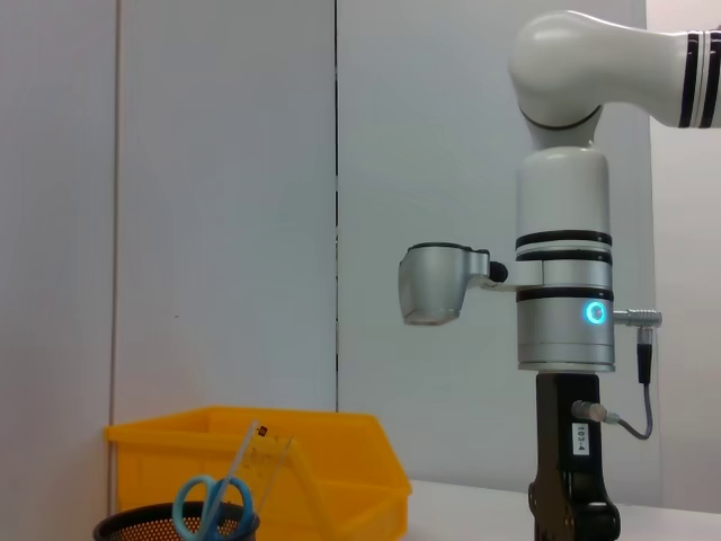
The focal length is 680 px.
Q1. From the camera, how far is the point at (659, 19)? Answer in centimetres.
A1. 196.9

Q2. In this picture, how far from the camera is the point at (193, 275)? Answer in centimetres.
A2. 67.3

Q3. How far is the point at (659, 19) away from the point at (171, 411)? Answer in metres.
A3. 1.888

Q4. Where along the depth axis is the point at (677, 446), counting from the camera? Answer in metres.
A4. 1.742

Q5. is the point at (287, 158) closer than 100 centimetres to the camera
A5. yes

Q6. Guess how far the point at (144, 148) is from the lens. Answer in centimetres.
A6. 61.7

